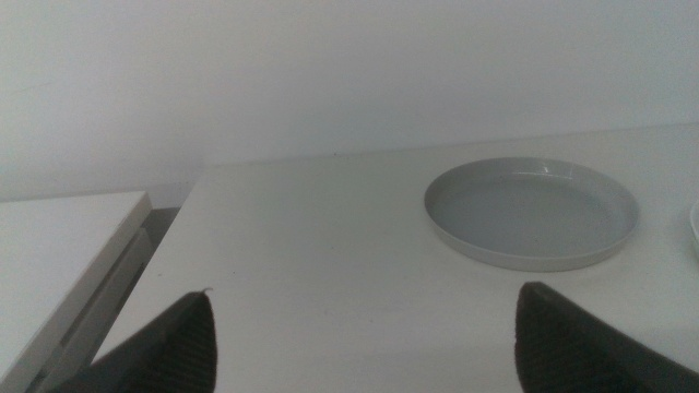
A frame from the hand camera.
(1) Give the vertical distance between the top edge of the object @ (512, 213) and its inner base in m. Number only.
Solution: 0.017
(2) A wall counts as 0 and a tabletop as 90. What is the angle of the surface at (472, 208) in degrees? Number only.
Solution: 89
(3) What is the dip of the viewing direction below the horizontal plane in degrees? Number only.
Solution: 29
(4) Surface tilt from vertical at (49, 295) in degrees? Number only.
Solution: 88
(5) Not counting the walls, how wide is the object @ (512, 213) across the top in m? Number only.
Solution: 0.184
